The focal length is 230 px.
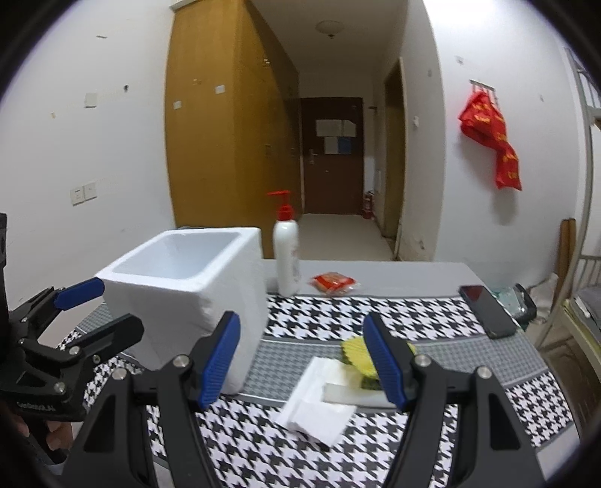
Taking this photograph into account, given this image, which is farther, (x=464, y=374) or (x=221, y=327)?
(x=221, y=327)

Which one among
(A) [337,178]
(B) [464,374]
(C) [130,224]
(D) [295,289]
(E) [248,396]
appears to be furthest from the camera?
(A) [337,178]

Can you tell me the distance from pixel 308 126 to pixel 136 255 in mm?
3789

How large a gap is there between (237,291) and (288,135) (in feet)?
9.519

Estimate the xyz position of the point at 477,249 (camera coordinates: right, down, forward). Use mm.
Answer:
(1154, -40, 1183)

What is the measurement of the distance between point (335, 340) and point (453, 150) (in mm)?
1270

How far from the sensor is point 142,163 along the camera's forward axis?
1153mm

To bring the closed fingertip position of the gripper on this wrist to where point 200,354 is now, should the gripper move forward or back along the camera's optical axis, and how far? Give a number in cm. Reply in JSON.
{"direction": "back", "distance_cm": 5.0}

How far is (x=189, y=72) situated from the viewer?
108.7cm

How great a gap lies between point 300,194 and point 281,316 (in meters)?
3.516

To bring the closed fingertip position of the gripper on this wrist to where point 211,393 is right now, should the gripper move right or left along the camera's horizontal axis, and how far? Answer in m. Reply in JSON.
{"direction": "left", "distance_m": 0.034}

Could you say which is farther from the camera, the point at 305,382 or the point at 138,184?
the point at 138,184

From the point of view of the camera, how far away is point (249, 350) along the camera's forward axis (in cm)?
28.3

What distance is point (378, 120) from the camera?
8.961ft

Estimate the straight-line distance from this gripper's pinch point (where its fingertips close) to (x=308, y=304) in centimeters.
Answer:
29.8

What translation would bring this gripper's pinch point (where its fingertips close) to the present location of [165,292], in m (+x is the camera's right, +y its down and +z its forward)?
(-0.124, -0.003, 0.051)

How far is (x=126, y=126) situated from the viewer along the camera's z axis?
0.929 meters

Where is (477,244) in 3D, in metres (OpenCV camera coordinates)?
(1.141, -0.069, 1.173)

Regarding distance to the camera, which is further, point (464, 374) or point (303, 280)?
point (303, 280)

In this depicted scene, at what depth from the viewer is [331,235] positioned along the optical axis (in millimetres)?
2968

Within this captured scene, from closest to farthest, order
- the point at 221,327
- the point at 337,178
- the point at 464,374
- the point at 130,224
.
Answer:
the point at 464,374 → the point at 221,327 → the point at 130,224 → the point at 337,178

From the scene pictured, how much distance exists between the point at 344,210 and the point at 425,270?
3484 millimetres

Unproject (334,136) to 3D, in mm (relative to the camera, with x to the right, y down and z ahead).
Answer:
(545, -1941, 3387)

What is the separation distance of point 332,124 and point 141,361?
3894 mm

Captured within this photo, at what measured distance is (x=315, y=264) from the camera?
572mm

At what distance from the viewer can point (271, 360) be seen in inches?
11.80

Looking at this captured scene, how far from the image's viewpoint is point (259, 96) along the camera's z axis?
1.566 meters
